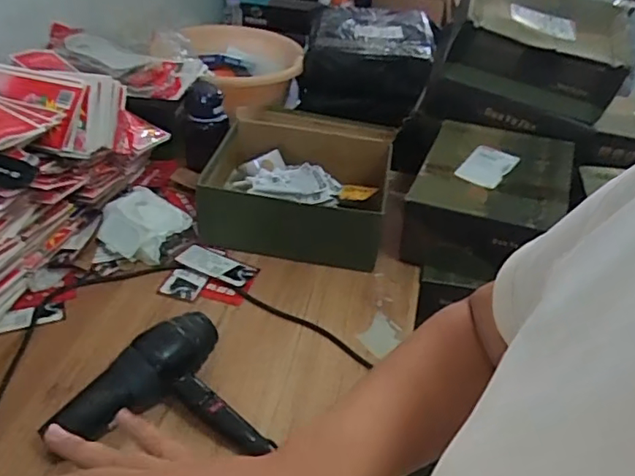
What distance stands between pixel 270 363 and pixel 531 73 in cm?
74.5

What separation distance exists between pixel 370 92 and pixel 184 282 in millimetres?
844

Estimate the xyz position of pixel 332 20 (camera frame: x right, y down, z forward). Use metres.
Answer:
(0.042, -0.632, 1.633)

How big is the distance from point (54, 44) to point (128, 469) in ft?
3.922

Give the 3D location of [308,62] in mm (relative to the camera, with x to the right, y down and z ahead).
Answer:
(-26, -472, 1508)

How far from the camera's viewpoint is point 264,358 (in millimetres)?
829

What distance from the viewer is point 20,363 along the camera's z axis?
794mm

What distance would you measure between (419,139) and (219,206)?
49.0 cm

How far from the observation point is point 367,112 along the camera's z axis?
5.177 ft

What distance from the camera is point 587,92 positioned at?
3.496 ft

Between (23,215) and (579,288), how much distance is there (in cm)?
79.3

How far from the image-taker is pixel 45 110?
86.6cm

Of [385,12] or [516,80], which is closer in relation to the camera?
[516,80]

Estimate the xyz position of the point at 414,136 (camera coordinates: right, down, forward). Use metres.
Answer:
(0.205, -0.215, 1.187)

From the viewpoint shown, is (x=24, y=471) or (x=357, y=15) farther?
(x=357, y=15)

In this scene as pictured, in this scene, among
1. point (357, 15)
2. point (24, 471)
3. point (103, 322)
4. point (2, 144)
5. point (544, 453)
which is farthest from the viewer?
point (357, 15)

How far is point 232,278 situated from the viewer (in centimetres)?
95.0

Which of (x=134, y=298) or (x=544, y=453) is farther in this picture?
(x=134, y=298)

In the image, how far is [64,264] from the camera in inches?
35.32

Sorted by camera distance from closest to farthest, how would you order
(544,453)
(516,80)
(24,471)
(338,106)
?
(544,453) → (24,471) → (516,80) → (338,106)

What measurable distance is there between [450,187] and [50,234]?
0.671m

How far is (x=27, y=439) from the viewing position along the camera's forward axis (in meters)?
0.698

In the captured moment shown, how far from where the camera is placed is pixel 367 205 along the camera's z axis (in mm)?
1065
